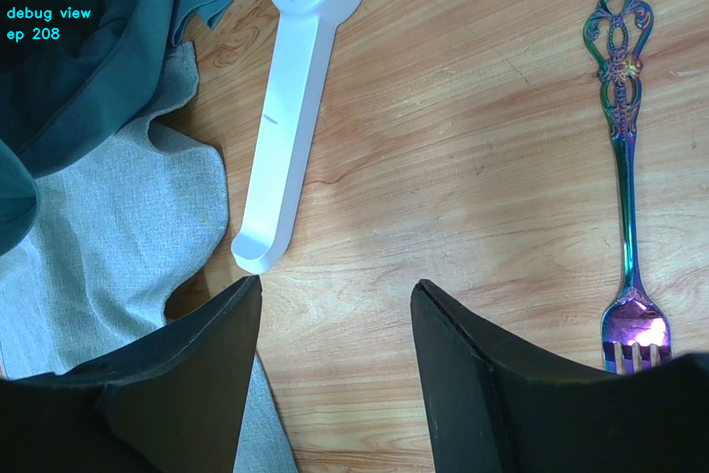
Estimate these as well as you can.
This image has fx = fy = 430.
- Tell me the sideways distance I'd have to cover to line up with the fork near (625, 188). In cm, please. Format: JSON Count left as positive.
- {"left_cm": -13.3}
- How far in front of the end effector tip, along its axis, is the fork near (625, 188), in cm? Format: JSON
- {"result_cm": 5.8}
